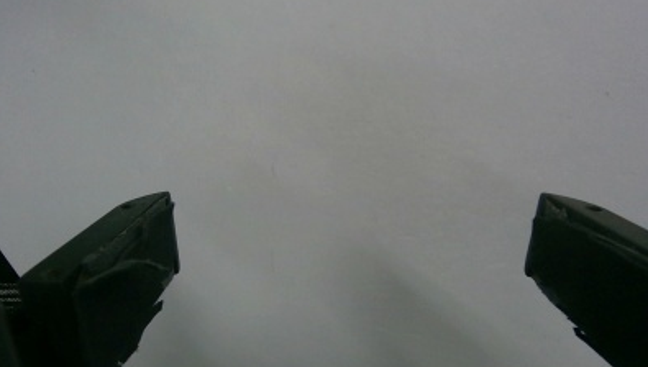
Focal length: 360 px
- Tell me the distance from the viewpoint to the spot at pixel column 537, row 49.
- 18.8 centimeters.
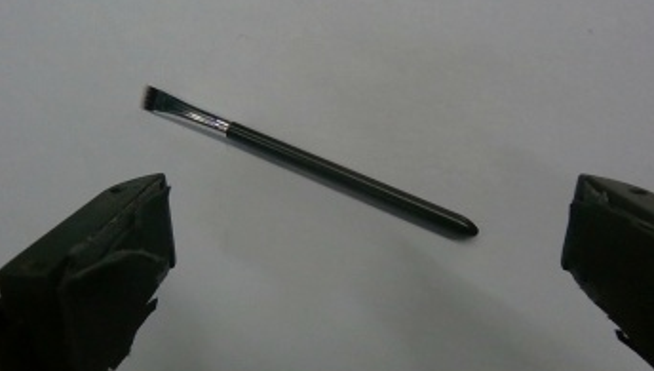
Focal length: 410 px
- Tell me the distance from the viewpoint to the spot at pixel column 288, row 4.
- 20.2 centimeters.
